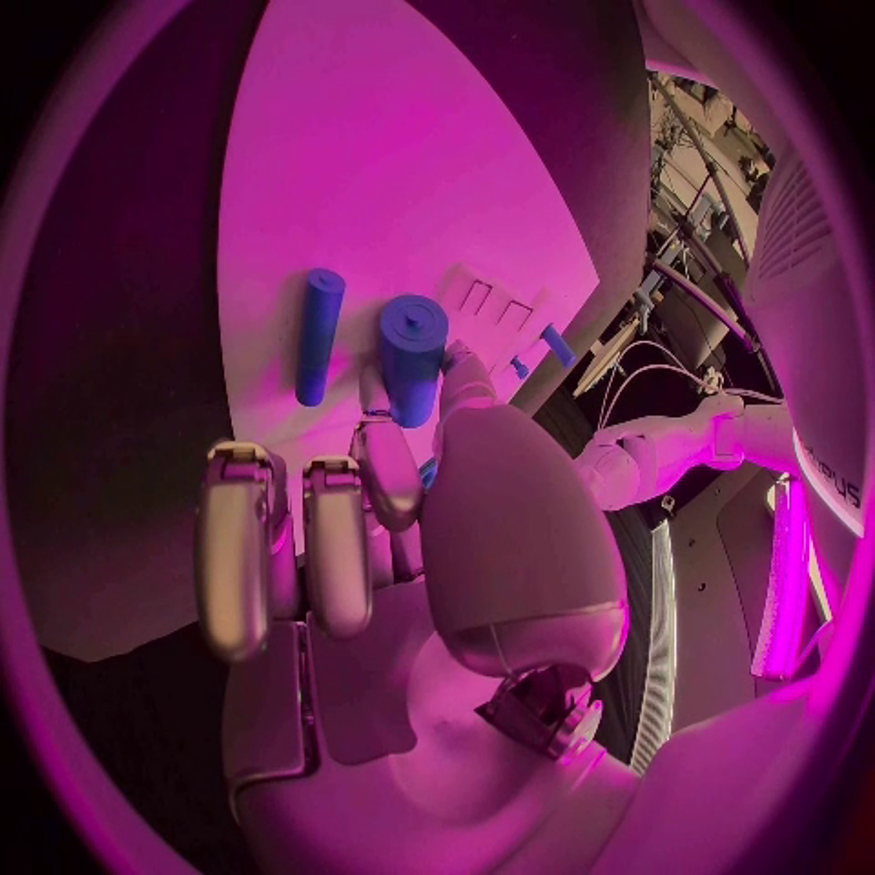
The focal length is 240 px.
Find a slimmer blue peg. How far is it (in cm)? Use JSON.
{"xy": [318, 332], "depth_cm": 8.2}
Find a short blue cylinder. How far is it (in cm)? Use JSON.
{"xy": [414, 356], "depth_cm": 10.5}
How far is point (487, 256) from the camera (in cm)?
12.7
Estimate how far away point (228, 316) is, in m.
0.066
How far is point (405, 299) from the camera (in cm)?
10.9
